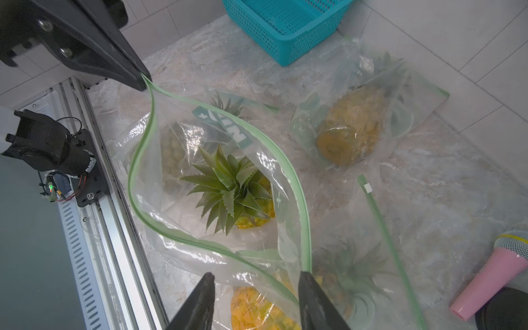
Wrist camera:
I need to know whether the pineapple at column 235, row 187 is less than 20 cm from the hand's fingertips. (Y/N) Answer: Y
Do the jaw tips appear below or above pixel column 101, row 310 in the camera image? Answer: above
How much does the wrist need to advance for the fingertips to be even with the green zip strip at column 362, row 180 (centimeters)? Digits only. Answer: 29.0
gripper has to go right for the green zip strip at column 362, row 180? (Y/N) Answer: Y
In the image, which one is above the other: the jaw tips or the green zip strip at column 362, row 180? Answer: the green zip strip at column 362, row 180
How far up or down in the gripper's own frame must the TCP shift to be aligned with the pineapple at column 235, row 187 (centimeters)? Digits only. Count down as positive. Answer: 2.6
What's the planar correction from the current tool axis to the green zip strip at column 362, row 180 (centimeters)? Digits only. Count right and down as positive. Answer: 22.5, 10.0
